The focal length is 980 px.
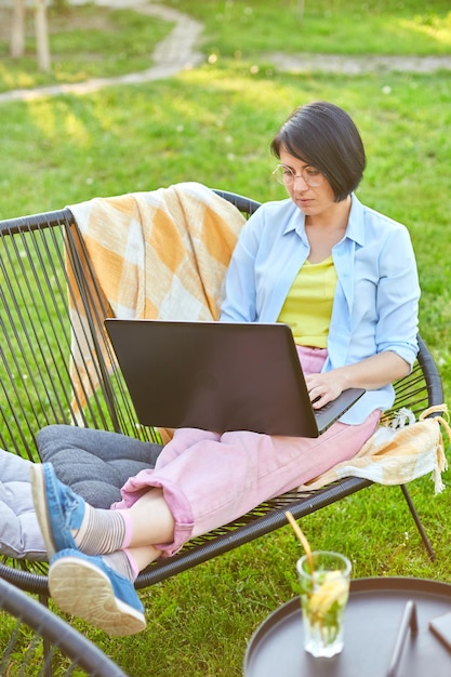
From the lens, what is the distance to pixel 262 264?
8.89ft

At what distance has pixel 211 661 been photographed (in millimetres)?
2441

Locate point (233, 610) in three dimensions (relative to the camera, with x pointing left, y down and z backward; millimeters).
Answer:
(-20, 735, -2643)

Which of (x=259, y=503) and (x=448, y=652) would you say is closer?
(x=448, y=652)

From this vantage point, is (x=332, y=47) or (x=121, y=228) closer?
(x=121, y=228)

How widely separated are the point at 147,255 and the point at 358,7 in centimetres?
1017

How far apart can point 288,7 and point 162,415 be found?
442 inches

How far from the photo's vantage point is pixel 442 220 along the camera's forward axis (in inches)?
201

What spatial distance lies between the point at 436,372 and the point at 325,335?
1.09 feet

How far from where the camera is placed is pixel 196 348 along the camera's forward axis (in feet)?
7.18

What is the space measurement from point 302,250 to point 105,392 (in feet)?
2.35

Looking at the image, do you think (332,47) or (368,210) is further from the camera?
(332,47)

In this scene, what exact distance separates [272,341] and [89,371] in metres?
0.96

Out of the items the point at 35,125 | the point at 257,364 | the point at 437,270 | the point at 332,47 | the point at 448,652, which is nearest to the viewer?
the point at 448,652

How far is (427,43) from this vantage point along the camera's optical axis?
9516 millimetres

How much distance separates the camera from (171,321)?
2158 mm

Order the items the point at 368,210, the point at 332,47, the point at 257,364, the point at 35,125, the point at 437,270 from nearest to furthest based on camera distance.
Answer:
the point at 257,364 < the point at 368,210 < the point at 437,270 < the point at 35,125 < the point at 332,47

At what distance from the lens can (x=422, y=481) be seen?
3.17m

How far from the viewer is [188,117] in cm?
727

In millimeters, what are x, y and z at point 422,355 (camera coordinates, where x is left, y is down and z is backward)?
(-547, 47, -2721)

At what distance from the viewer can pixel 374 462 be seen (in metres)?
2.42

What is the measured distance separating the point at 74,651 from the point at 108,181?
15.7 feet

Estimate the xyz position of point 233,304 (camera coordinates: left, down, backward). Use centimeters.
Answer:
(-2, -10, -274)
